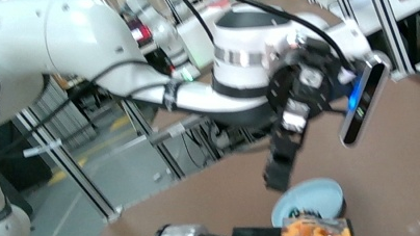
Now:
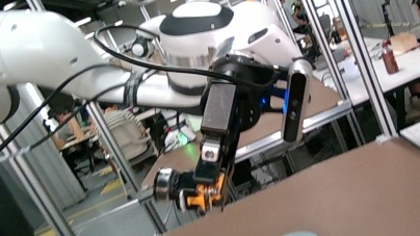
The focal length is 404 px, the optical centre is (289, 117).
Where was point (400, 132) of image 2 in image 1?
[416, 67]
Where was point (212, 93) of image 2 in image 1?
moved
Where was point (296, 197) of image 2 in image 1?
[312, 139]
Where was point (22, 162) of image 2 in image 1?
[31, 118]
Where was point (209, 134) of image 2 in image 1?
moved
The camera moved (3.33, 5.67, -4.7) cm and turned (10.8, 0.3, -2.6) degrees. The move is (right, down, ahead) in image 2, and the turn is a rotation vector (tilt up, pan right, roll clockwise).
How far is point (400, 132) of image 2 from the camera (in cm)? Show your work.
In image 1: (416, 67)
Lens distortion: small
With the camera's turn undone = (416, 67) rotated by (-10.8, -0.3, 2.6) degrees = (414, 149)
Parallax in y = 149 - 132 = 17 px
Pixels from centre = 149 - 117 = 32 px
Depth = (focal length * move down - pixels from centre * move ahead) / parallax = (404 * 5.67 - 32 * (-4.7)) / 17 = (2290.68 - (-150.4)) / 17 = 2441.08 / 17 = 143.6 cm
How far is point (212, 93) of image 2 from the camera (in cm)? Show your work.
In image 1: it moved, so can't triangulate
Depth by eye ~ 50.2 cm
